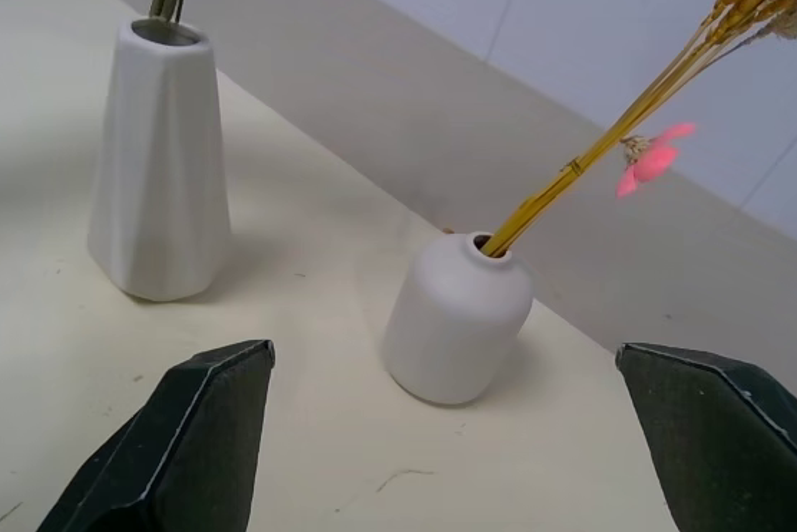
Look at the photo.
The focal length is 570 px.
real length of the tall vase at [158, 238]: 14.6cm
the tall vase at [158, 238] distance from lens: 29.7cm
